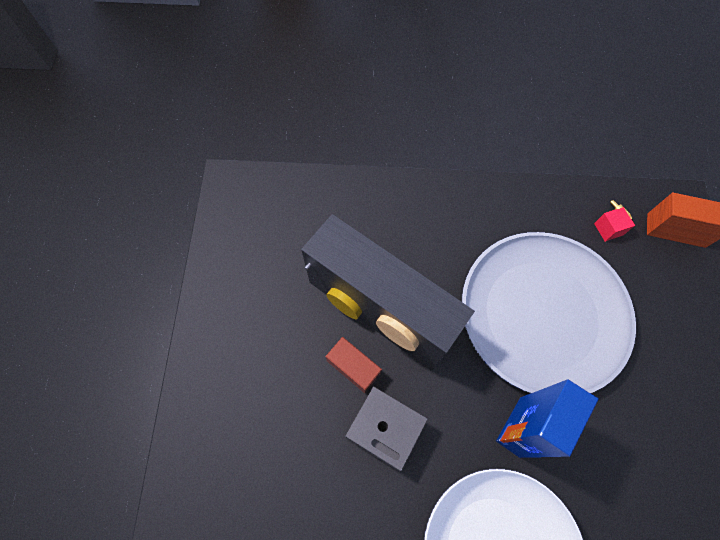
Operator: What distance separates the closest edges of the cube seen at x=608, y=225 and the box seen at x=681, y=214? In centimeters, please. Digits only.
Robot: 2.9
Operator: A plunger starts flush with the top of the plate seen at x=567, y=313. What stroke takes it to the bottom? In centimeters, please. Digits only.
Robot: 1.9
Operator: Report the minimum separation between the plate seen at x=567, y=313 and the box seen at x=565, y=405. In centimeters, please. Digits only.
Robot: 0.4
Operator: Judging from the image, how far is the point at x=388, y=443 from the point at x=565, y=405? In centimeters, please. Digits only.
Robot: 17.3
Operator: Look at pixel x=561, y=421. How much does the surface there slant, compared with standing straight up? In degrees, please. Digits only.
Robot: 90
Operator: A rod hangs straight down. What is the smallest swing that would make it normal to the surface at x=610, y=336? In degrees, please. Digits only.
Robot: 20
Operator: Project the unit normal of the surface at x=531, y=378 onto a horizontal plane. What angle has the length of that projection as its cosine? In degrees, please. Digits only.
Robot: 68
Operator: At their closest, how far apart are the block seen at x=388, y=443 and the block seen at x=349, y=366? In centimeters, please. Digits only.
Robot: 0.5
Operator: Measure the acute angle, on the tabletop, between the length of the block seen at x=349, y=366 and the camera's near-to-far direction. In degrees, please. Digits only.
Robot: 52
